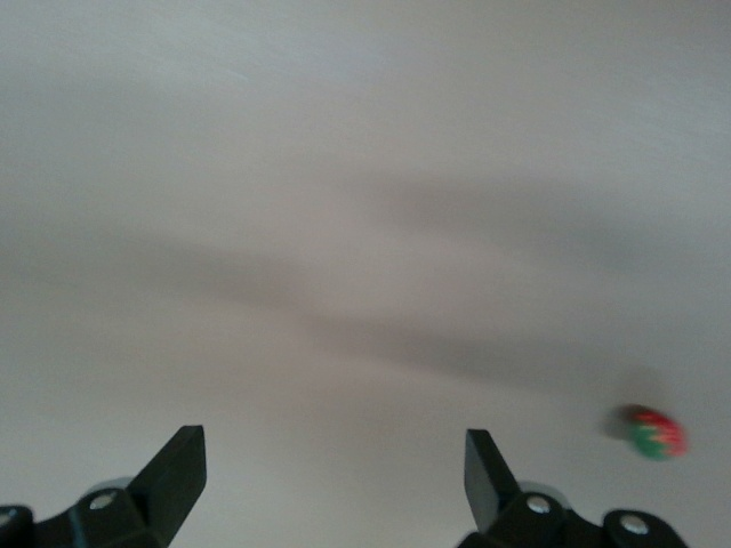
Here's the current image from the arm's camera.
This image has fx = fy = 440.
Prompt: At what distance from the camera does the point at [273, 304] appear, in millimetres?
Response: 302 mm.

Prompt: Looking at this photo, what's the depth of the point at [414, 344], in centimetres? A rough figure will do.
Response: 31 cm.

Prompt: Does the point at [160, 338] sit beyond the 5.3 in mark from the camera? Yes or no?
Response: Yes.

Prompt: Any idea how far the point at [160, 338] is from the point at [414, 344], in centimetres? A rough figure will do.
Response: 18 cm.

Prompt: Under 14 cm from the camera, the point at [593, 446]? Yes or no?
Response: No.

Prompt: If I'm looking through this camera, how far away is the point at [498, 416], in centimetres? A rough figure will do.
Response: 32 cm.

